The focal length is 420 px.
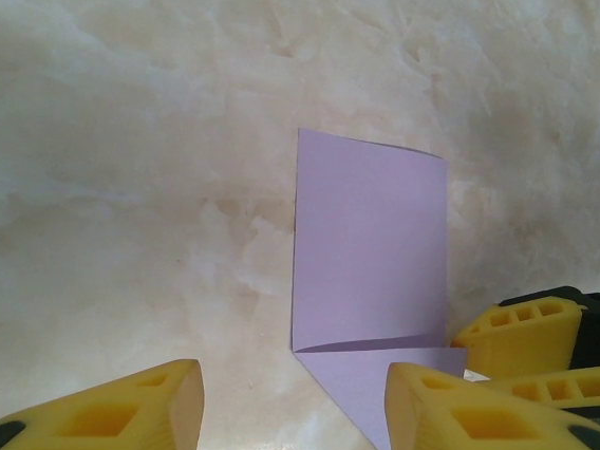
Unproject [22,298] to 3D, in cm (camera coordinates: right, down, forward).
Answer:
(-8.8, 2.3, 12.8)

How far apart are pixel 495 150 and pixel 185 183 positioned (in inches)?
8.12

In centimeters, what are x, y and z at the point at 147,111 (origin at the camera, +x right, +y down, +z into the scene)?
(-5.7, -4.2, 15.3)

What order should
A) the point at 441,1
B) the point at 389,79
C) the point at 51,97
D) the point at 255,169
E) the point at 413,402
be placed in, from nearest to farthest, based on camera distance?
the point at 413,402, the point at 51,97, the point at 255,169, the point at 389,79, the point at 441,1

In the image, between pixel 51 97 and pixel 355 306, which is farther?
pixel 355 306

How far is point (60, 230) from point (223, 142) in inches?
2.71

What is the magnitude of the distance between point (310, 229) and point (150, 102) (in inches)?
3.32

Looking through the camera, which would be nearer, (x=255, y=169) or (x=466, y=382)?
(x=466, y=382)

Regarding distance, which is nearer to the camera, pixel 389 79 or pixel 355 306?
pixel 355 306

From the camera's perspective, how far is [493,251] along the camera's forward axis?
0.860ft

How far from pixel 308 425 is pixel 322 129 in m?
0.13

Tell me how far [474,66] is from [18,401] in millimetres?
288

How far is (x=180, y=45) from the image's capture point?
0.531ft

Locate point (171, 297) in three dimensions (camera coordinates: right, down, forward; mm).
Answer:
(-48, 27, 154)

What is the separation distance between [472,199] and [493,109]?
6.6cm

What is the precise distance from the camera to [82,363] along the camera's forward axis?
13.6 centimetres

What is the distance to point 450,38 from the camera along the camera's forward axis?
0.25m

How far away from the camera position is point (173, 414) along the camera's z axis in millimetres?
74

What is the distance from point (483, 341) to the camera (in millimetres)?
212

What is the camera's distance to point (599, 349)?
0.20 m

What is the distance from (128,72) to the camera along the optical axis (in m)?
0.15

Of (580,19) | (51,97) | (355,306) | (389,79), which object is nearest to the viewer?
(51,97)

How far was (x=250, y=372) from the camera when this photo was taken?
169 mm
